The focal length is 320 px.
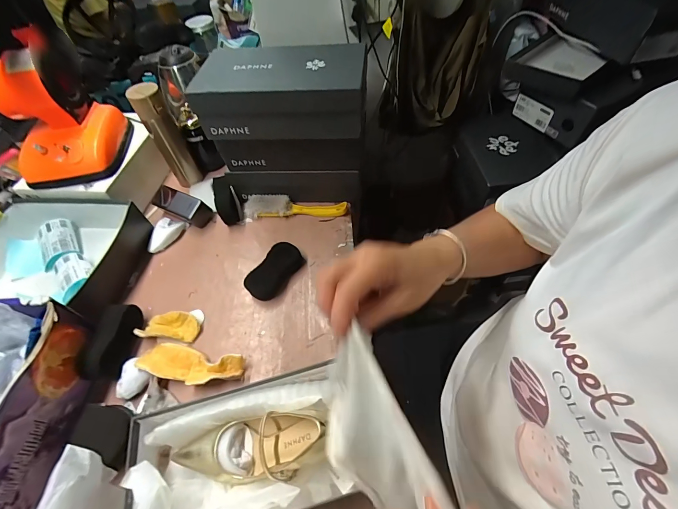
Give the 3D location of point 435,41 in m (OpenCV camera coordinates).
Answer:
(0.247, -0.548, 0.819)

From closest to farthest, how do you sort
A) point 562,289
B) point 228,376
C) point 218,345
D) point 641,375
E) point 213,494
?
1. point 641,375
2. point 562,289
3. point 213,494
4. point 228,376
5. point 218,345

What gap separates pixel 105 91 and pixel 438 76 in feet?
3.008

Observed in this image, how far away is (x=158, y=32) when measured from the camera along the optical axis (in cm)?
85.9

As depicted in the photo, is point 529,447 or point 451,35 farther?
point 451,35

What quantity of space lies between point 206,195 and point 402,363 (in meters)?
0.585

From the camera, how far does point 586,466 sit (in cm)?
21.7

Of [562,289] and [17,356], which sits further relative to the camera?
[17,356]

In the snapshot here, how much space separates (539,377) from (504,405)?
0.266 feet

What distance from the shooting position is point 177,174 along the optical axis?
78.9 cm

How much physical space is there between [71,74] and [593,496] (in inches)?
49.18

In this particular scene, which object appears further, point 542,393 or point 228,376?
point 228,376

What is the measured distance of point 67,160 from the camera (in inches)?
25.53

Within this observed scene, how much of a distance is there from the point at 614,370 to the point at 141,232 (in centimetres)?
78.0

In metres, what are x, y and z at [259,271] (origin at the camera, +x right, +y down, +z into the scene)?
(-0.154, 0.033, 0.619)

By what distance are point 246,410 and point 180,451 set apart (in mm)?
116

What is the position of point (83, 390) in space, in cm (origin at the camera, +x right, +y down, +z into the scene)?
(-41.9, 22.3, 52.1)

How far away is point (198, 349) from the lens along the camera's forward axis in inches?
22.06

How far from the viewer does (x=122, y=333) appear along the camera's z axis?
0.558 m

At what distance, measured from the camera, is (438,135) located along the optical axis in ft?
3.382

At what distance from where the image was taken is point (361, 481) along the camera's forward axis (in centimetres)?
29.2

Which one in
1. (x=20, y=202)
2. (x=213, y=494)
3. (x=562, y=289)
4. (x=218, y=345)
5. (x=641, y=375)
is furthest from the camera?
(x=20, y=202)

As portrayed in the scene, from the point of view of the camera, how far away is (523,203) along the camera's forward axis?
331 millimetres
